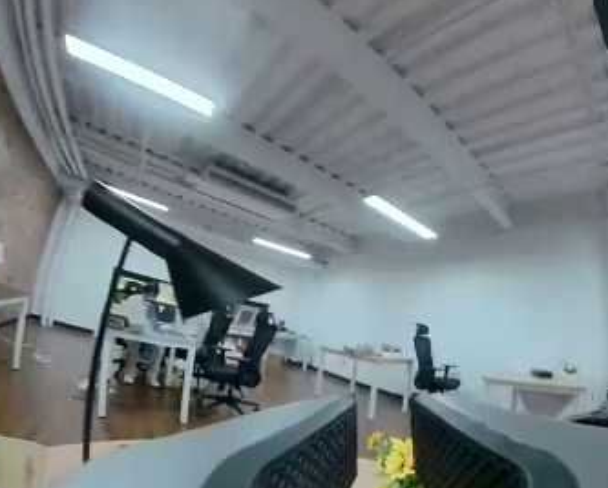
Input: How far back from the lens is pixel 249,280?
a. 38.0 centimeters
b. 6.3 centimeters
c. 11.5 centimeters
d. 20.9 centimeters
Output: a. 38.0 centimeters
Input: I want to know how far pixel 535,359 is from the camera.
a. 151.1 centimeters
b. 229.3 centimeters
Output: b. 229.3 centimeters
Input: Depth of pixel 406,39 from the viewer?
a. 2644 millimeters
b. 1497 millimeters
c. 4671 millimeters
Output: b. 1497 millimeters
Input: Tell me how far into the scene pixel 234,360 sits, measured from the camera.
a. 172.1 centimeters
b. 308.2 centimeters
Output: b. 308.2 centimeters
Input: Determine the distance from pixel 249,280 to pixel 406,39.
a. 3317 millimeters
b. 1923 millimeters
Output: b. 1923 millimeters
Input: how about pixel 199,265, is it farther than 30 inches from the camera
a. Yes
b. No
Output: b. No
